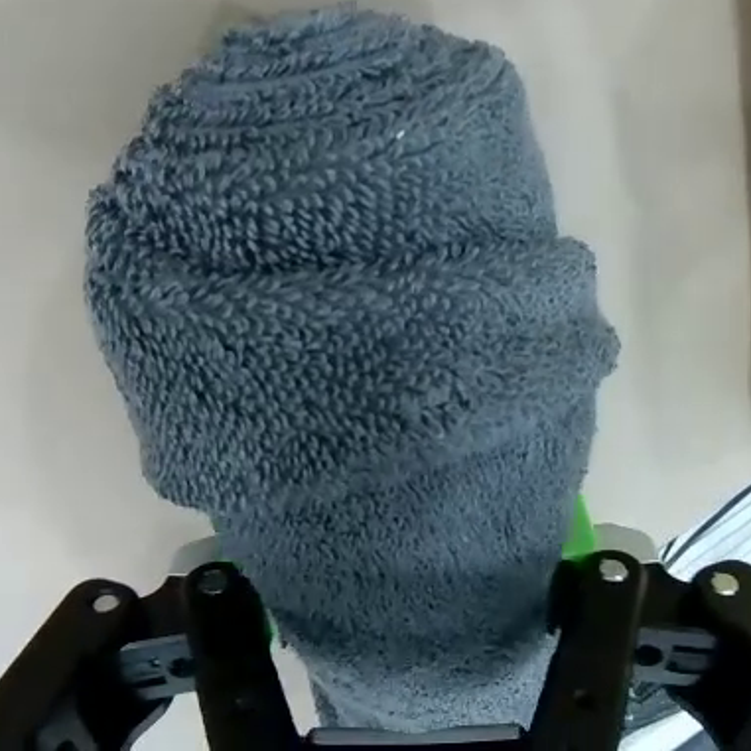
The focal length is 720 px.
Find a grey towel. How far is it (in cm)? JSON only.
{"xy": [343, 318], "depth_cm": 8.2}
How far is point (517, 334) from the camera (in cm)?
8.9
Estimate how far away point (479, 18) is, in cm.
13.8
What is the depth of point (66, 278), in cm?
13.0
